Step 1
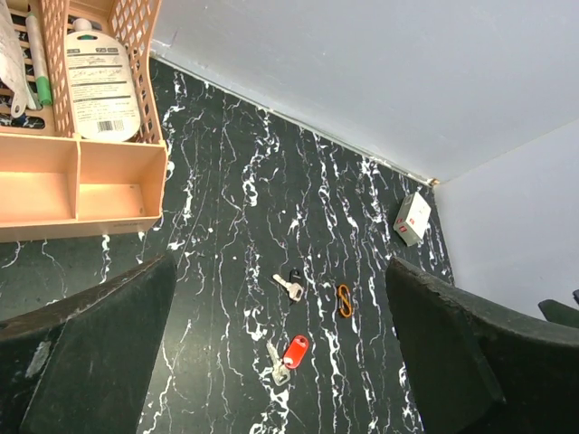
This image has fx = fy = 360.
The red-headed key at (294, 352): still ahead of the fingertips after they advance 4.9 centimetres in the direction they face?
Yes.
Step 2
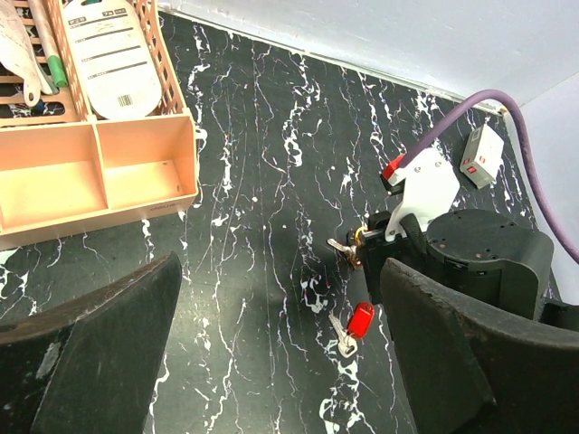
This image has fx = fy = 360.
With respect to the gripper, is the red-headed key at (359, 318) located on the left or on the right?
Right, I think.
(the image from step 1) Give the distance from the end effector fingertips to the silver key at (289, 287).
36.6 centimetres, roughly.
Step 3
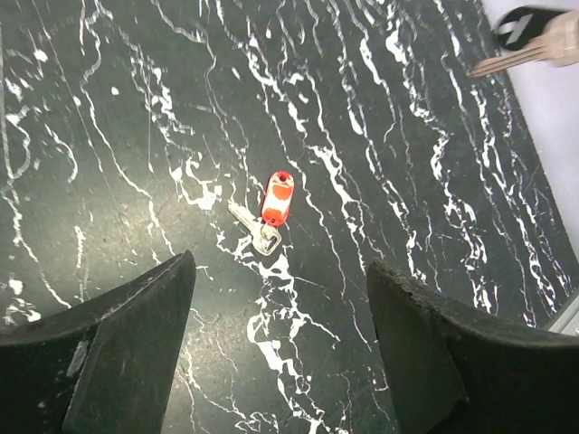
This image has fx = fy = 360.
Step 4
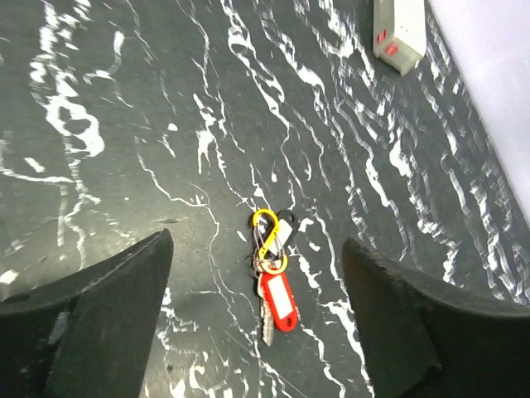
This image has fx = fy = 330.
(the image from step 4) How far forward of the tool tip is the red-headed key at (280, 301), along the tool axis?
1.8 centimetres along the approach axis.
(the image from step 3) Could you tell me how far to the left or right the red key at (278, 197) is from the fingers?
It's 0.3 centimetres left.
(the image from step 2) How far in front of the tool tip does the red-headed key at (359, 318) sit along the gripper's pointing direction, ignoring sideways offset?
Approximately 10.4 centimetres.
